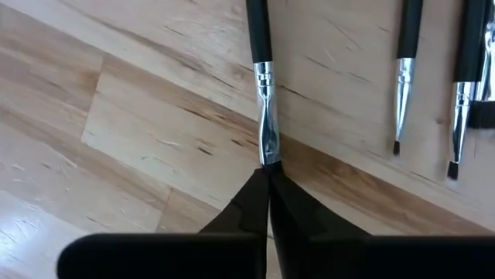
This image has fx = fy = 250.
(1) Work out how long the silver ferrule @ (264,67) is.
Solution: 3.9 cm
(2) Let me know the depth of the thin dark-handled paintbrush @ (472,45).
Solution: 8.4 cm
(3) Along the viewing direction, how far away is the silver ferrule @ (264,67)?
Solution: 9.4 cm
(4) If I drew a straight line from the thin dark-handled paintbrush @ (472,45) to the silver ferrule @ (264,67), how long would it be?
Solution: 7.1 cm
